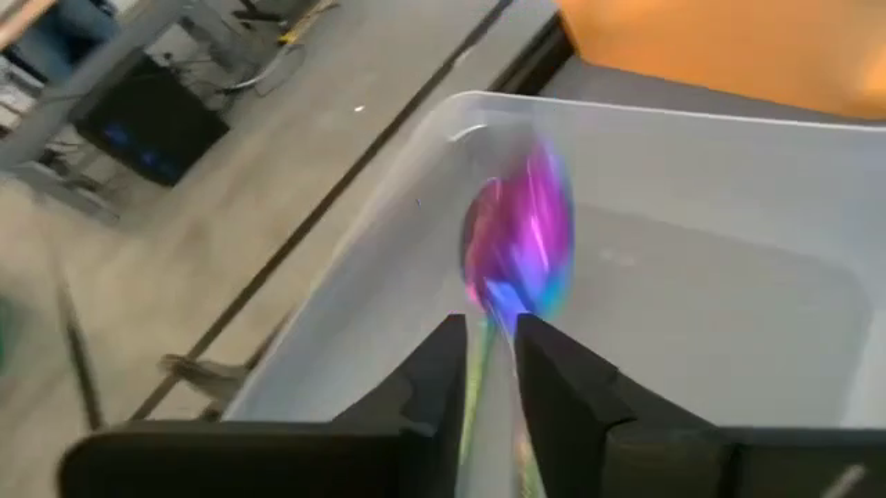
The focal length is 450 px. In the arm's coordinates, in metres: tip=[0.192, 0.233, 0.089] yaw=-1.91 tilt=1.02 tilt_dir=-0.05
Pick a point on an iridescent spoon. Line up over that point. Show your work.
Iridescent spoon: pixel (518, 234)
Where the gripper would land: (572, 422)
Offset right in the image: about 0.001 m
Offset up in the image: about 0.053 m
Image right, in the arm's axes = (cos(yaw), sin(yaw)) = (cos(-1.91), sin(-1.91)) = (-0.333, -0.943)
Image up, in the arm's axes = (-sin(yaw), cos(yaw)) = (0.943, -0.333)
Move = offset right * image right + offset up * image up = 0.001 * (-0.333, -0.943) + 0.053 * (0.943, -0.333) = (0.050, -0.019) m
Target = tip + move = (0.192, 0.233) + (0.050, -0.019) = (0.242, 0.214) m
Length of the move = sqrt(0.050^2 + (-0.019)^2) = 0.053 m
Lined up already (within 0.02 m)? 0.053 >= 0.02, so no
